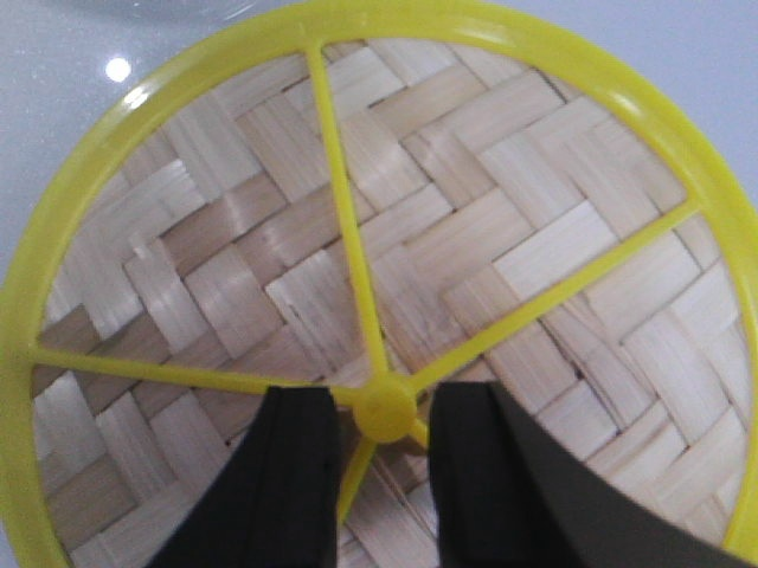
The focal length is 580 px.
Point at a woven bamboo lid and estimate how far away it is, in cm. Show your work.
Pixel: (501, 236)
Opposite edges: (43, 303), (739, 300)
Apparent size = sqrt((739 - 43)**2 + (303 - 300)**2) = 696 px
True size ~ 18.4 cm
Distance from the camera = focal length * true size / apparent size = 580 * 18.4 / 696 = 15.3 cm
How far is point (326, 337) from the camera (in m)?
0.139
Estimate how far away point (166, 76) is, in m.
0.163
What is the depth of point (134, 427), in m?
0.148
